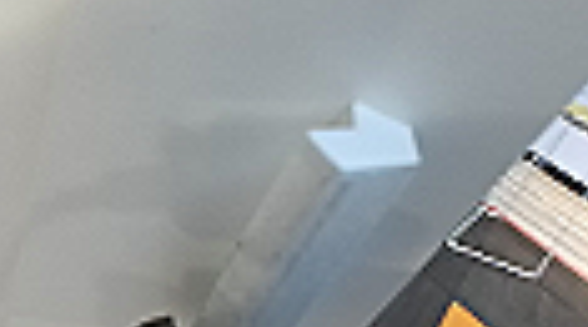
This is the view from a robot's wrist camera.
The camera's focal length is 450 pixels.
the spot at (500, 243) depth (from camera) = 2.56 m
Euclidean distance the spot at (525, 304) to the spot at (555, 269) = 0.58 m
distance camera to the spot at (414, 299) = 1.82 m
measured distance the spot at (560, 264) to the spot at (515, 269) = 0.50 m
